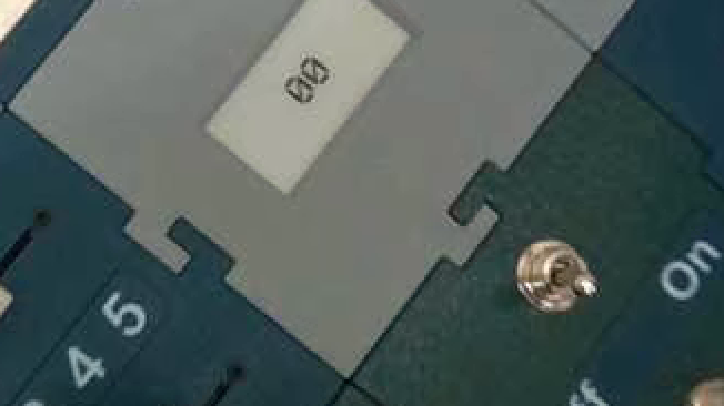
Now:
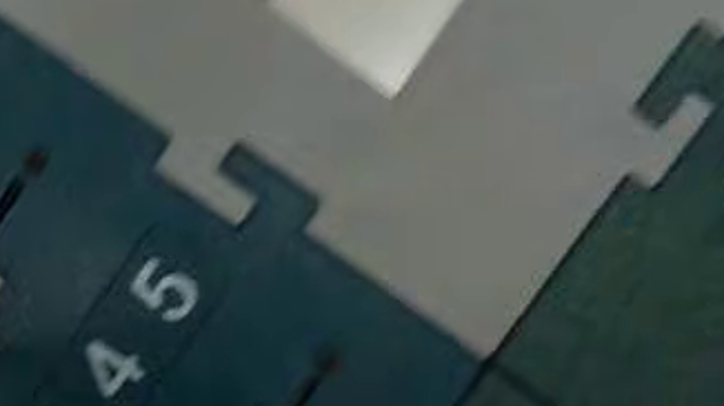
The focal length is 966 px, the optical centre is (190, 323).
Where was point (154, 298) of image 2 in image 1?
[117, 319]
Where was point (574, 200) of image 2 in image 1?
[407, 271]
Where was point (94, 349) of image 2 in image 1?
[72, 352]
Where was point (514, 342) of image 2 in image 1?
[366, 367]
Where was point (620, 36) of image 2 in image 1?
[437, 166]
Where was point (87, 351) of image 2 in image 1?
[68, 353]
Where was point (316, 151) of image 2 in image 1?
[233, 227]
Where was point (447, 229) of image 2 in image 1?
[321, 285]
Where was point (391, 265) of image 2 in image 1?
[282, 307]
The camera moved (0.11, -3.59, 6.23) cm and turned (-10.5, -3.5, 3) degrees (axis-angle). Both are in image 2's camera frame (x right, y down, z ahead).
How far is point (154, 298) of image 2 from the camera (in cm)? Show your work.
In image 1: (117, 319)
Lens distortion: small
Corrected for the turn = (117, 319) rotated by (10.5, 3.5, -3) degrees = (171, 142)
Shift in y = 142 - 298 = -156 px
Pixels from centre = 142 - 323 = -181 px
Depth = (focal length · move down - pixels from centre · move ahead) / shift = (966 · (-3.59) - (-181) · 6.23) / (-156) = (-3467.94 - (-1127.63)) / (-156) = -2340.31 / (-156) = 15.0 cm
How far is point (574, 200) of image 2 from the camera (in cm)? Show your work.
In image 1: (407, 271)
Lens distortion: small
Corrected for the turn = (407, 271) rotated by (10.5, 3.5, -3) degrees = (469, 74)
Shift in y = 74 - 200 = -126 px
Pixels from centre = 74 - 323 = -249 px
Depth = (focal length · move down - pixels from centre · move ahead) / shift = (966 · (-3.59) - (-249) · 6.23) / (-126) = (-3467.94 - (-1551.27)) / (-126) = -1916.67 / (-126) = 15.2 cm
